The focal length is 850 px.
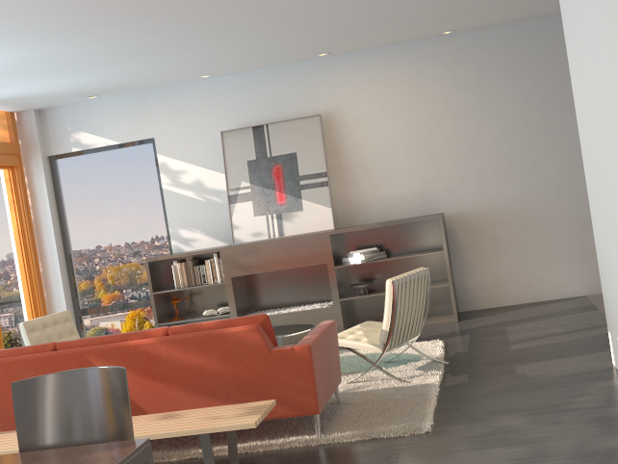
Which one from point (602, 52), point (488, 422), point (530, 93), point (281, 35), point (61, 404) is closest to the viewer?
point (61, 404)

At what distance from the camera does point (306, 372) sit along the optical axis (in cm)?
521

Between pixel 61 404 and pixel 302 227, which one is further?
pixel 302 227

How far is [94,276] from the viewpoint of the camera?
10678 millimetres

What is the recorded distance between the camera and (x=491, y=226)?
9.65m

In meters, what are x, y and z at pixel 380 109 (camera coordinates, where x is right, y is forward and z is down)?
(0.83, 9.81, -1.42)

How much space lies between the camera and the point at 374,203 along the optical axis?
989 cm

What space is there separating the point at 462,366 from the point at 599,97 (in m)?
2.71

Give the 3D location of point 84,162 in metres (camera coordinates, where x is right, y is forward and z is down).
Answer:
(-2.77, 10.61, -0.86)

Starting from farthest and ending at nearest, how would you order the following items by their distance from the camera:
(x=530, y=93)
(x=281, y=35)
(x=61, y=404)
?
(x=530, y=93) → (x=281, y=35) → (x=61, y=404)

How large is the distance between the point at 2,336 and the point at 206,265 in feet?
7.74

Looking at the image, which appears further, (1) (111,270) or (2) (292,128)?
(1) (111,270)

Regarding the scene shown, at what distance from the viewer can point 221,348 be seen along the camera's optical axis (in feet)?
17.2

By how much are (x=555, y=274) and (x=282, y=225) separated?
3.14 m

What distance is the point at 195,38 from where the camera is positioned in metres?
7.84

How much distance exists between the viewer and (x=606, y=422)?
15.7 feet

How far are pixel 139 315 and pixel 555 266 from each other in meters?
5.03

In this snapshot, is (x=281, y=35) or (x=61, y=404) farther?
(x=281, y=35)

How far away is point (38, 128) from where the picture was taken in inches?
414

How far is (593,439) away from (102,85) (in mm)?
6865

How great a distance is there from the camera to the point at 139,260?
10557mm

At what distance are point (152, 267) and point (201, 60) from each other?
2.47 metres

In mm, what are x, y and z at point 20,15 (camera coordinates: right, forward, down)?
(-2083, 6236, -1564)
